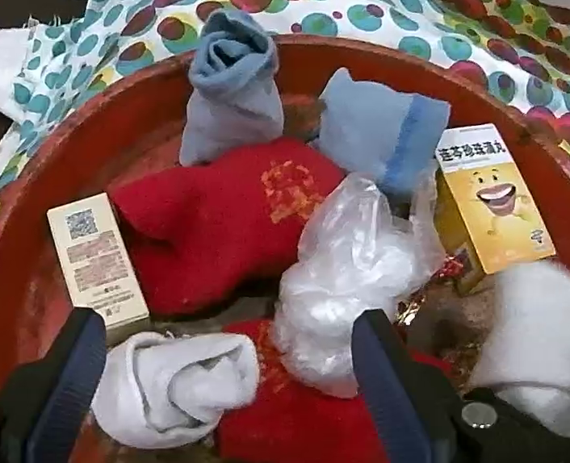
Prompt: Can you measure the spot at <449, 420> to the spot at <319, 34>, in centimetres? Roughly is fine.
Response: 27 cm or so.

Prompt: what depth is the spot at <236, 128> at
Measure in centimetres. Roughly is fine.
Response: 22 cm.

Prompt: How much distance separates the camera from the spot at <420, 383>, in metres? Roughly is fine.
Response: It's about 0.09 m away.

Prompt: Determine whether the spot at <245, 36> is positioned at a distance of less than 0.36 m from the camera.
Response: yep

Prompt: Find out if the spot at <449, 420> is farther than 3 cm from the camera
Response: yep

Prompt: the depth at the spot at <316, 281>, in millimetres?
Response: It's about 162 mm away.

